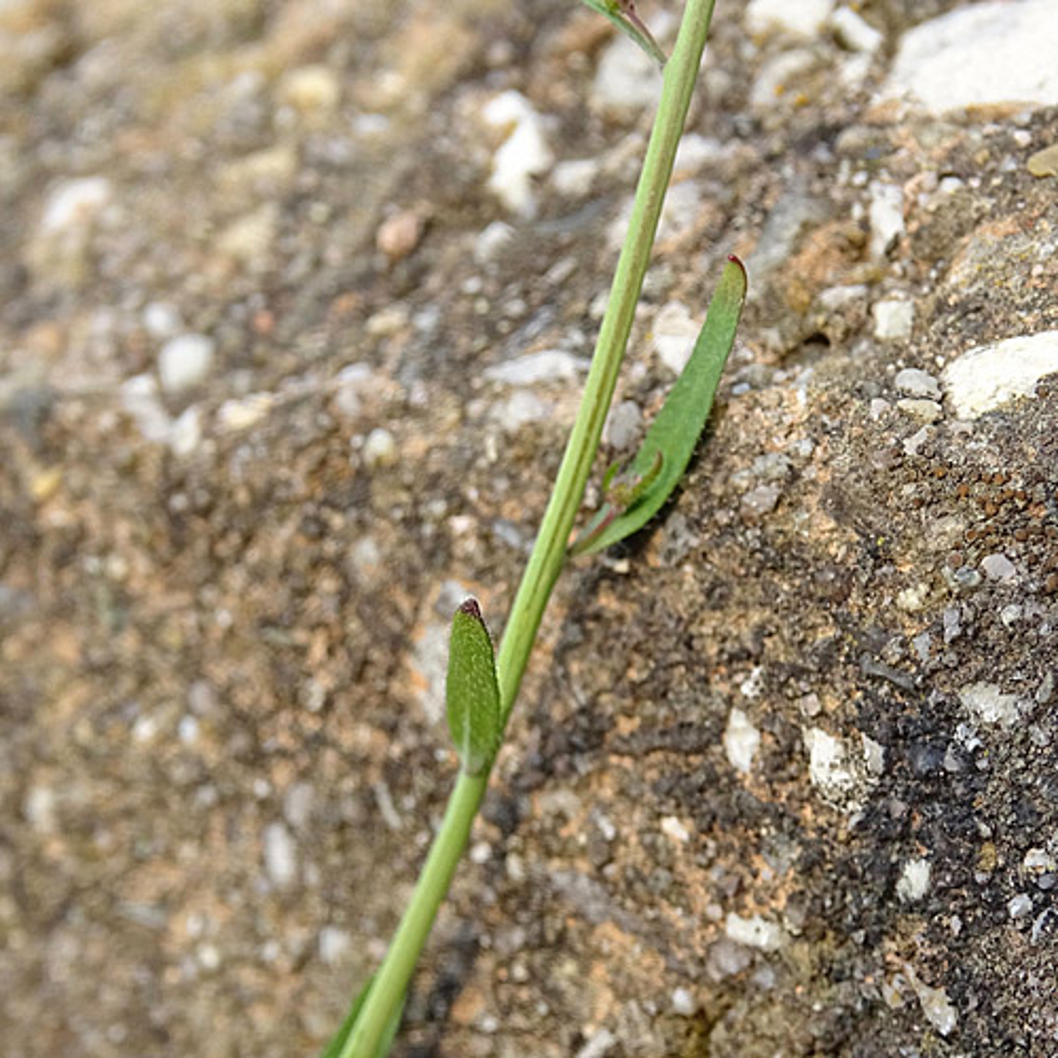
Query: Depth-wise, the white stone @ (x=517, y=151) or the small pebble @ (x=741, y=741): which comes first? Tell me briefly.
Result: That would be the small pebble.
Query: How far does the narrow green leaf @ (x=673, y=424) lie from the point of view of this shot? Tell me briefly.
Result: Roughly 0.117 m.
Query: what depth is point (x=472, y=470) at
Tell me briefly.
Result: 0.127 m.
